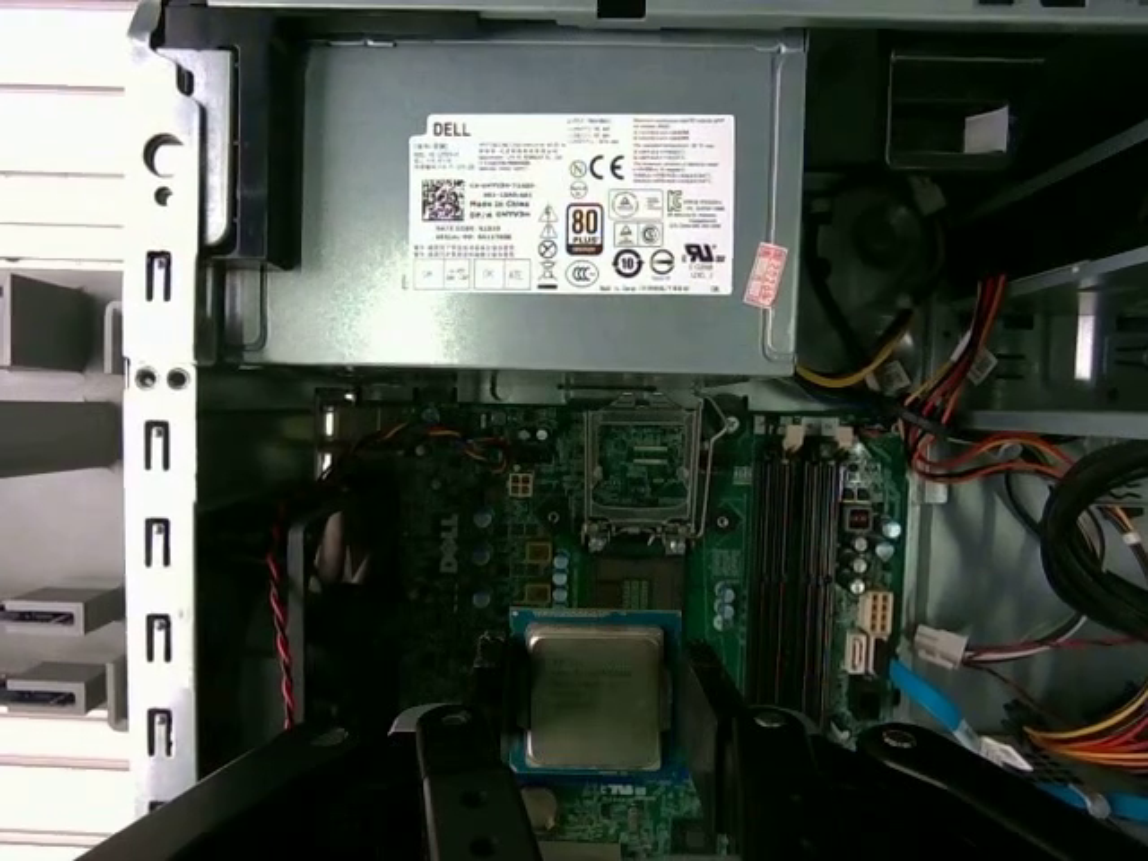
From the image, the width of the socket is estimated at 0.047 meters.
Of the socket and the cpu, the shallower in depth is the cpu.
